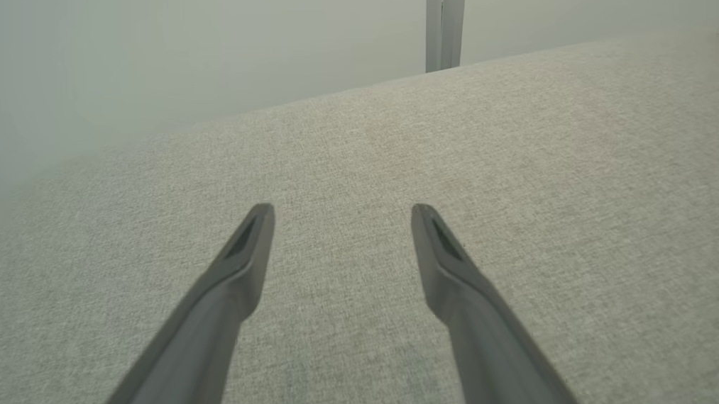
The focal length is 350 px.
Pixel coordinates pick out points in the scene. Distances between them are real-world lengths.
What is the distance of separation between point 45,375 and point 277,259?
0.12m

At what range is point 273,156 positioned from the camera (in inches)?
10.50

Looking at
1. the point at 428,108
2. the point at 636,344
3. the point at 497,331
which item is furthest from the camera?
the point at 428,108

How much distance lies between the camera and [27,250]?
0.723ft

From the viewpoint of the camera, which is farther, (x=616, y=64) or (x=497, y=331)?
(x=616, y=64)

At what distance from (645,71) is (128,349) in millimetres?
434

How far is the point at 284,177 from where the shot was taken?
24.2 cm

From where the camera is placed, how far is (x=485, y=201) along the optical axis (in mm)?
204

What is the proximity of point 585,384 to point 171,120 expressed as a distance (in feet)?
2.27

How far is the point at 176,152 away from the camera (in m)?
0.30

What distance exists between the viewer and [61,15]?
472 millimetres

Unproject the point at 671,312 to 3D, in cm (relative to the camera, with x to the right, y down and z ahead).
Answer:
(12.8, 4.5, 14.9)

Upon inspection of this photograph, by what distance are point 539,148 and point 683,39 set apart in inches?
12.07

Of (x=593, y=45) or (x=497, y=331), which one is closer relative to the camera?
(x=497, y=331)

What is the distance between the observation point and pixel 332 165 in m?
0.25

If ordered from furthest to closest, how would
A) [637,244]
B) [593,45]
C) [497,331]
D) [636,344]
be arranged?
1. [593,45]
2. [637,244]
3. [636,344]
4. [497,331]

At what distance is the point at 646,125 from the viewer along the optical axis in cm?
24.5

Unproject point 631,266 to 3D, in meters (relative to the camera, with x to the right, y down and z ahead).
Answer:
(0.123, 0.029, 0.165)

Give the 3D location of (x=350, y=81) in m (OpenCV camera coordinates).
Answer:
(-0.018, -0.235, 0.667)

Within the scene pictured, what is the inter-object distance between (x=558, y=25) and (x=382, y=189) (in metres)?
0.71

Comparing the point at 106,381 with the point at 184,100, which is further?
the point at 184,100

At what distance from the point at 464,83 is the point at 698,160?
187mm

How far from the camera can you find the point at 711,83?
0.930 feet
